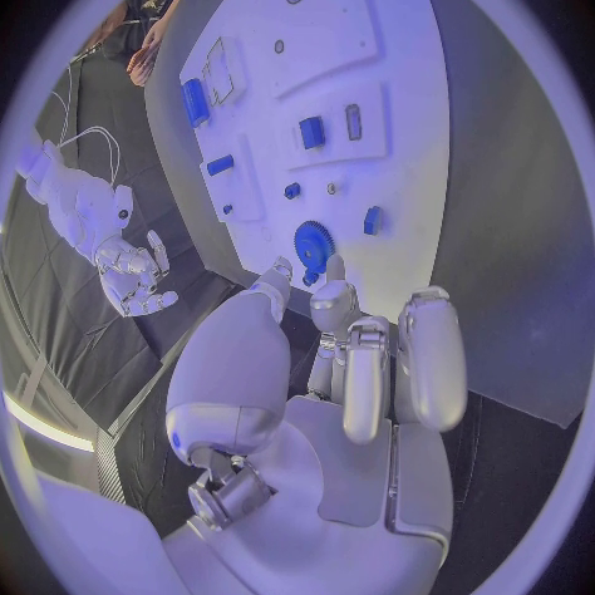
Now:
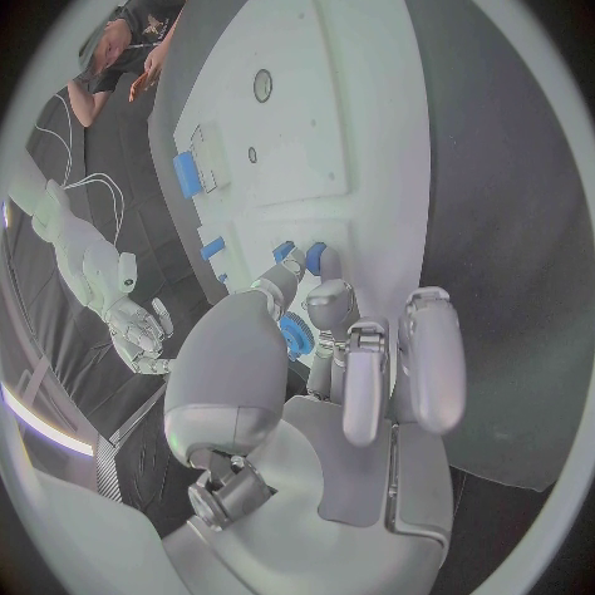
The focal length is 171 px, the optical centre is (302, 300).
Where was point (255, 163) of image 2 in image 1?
[281, 53]
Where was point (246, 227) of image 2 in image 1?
[262, 131]
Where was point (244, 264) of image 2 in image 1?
[254, 179]
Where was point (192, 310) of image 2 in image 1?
[189, 287]
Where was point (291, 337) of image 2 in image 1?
[310, 247]
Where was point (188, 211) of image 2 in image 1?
[190, 156]
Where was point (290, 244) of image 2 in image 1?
[317, 118]
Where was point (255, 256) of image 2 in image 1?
[269, 163]
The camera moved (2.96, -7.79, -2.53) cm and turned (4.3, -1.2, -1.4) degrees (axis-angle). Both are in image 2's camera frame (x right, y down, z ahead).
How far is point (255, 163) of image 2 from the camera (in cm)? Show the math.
In image 1: (281, 53)
Lens distortion: too large to triangulate
Estimated depth ~ 13.5 cm
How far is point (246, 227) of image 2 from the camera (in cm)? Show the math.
In image 1: (262, 131)
Lens distortion: too large to triangulate
Estimated depth ~ 20.6 cm
